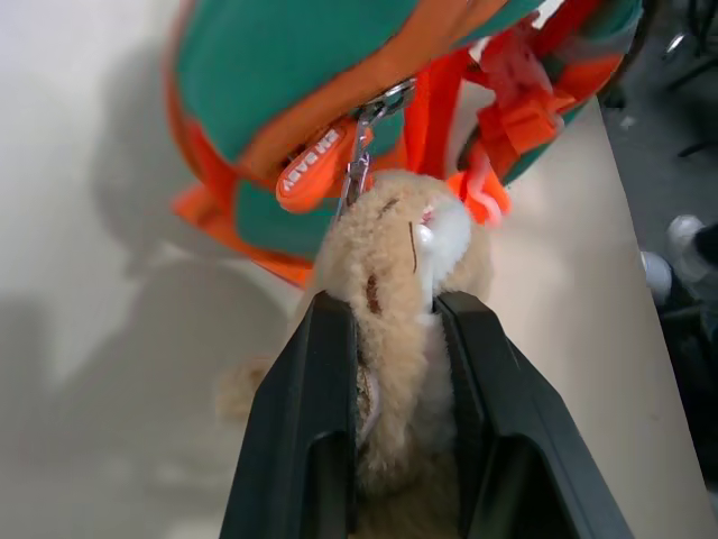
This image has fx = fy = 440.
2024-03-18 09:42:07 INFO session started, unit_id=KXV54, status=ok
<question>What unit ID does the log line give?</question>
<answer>KXV54</answer>
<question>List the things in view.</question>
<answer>A black gripper, a tan plush toy, a metal clip, a green and orange bag, an orange tag, and a pale table.</answer>
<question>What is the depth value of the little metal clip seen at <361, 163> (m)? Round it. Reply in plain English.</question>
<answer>Its depth is about 0.11 metres.</answer>
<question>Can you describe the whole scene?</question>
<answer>A dark gripper pinches a fuzzy tan and white plush toy above a pale tabletop. The toy hangs from a metal clip on a green bag with orange trim and straps. Past the table's edge, a dark floor and some blurry objects can be seen.</answer>
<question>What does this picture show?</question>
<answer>A black two-fingered gripper is holding a tan plush toy that is clipped to a green and orange bag.</answer>
